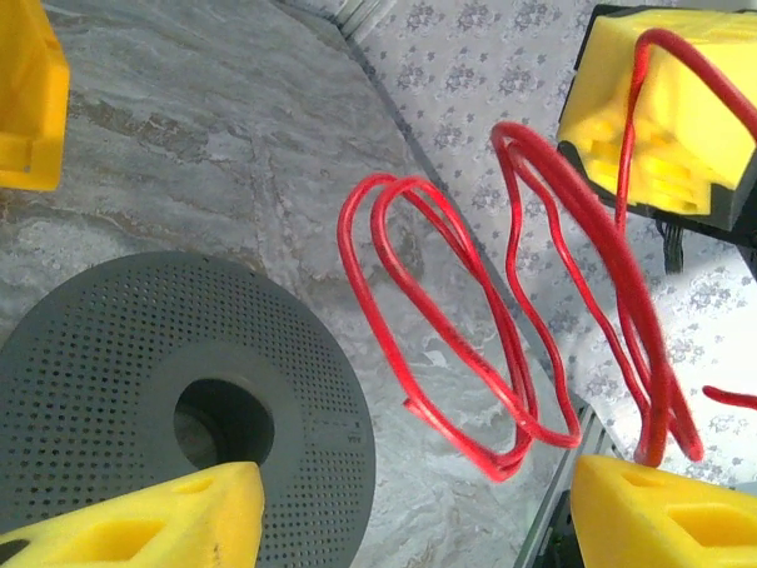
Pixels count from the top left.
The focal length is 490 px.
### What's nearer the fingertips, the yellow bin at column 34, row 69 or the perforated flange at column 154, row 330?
perforated flange

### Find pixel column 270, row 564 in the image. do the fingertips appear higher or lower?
higher

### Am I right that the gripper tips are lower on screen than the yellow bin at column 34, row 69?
yes

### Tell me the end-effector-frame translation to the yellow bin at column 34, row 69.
left by 20.5 cm, then up by 7.1 cm, then forward by 22.0 cm

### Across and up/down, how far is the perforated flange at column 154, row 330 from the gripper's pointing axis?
left by 12.7 cm, then down by 4.6 cm

